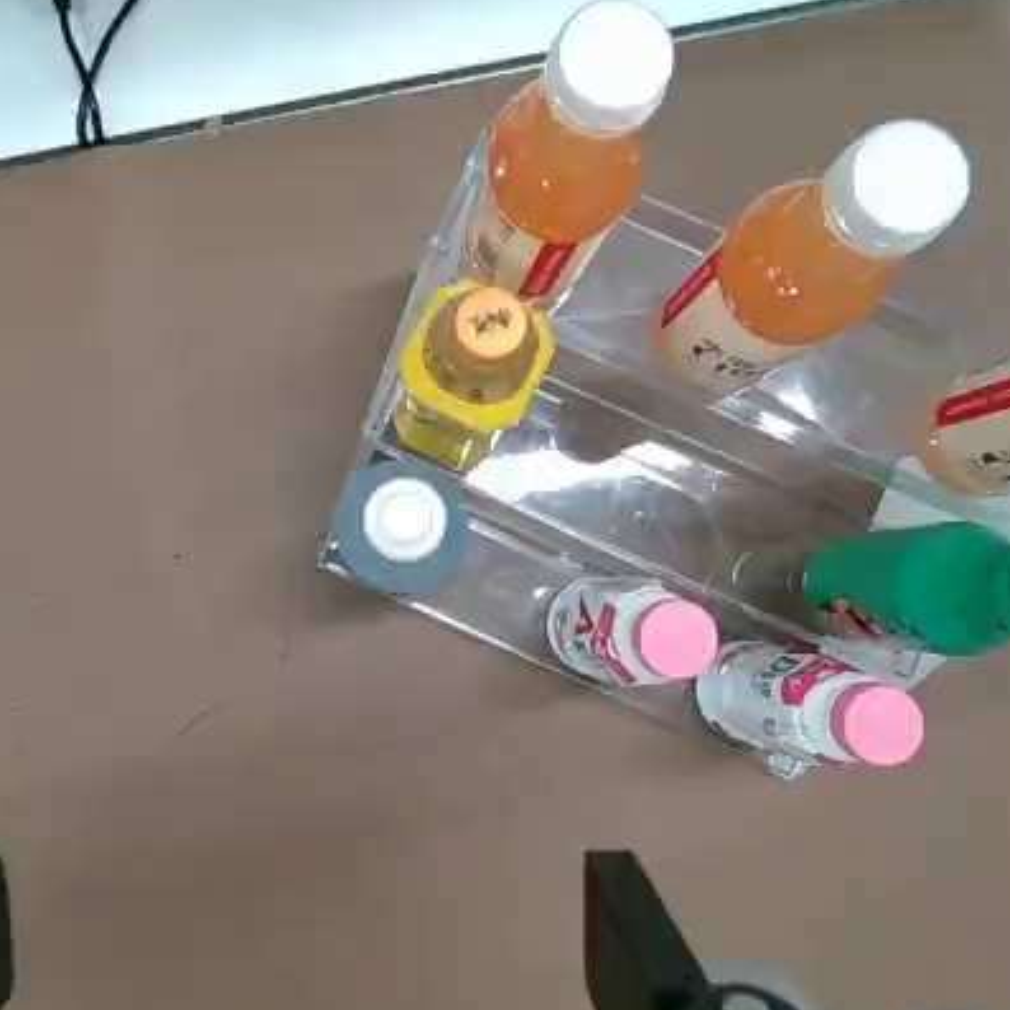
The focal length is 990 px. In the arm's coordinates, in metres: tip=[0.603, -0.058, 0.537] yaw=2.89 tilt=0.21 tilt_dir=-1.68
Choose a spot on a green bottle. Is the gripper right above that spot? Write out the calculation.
Green bottle: at (952, 588)
Where the gripper would land: (374, 664)
Gap right in the image ≈ 0.273 m
Gap up in the image ≈ 0.044 m
Image right, in the arm's axes = (cos(yaw), sin(yaw)) = (cos(2.89), sin(2.89)) = (-0.969, 0.249)
Image up, in the arm's axes = (-sin(yaw), cos(yaw)) = (-0.249, -0.969)
Move = gap right × image right + gap up × image up = 0.273 × (-0.969, 0.249) + 0.044 × (-0.249, -0.969) = (-0.275, 0.025) m
Goal = tip + move = (0.603, -0.058) + (-0.275, 0.025) = (0.328, -0.033) m
Length of the move = √((-0.275)² + 0.025²) = 0.276 m
Lined up (within 0.02 m)? 0.276 ≥ 0.02, so no
